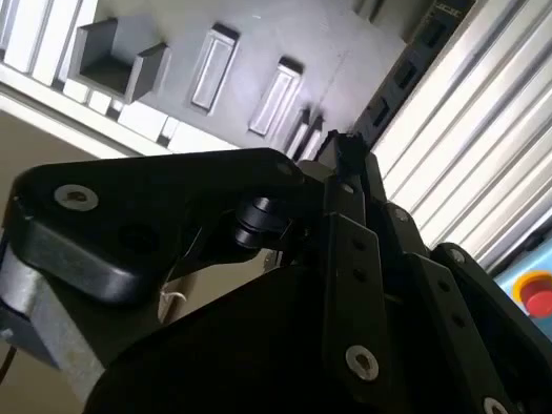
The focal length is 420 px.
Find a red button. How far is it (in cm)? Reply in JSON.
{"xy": [540, 298], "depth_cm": 32.6}
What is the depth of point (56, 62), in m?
0.287
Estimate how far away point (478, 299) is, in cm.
10.1
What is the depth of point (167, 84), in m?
0.286
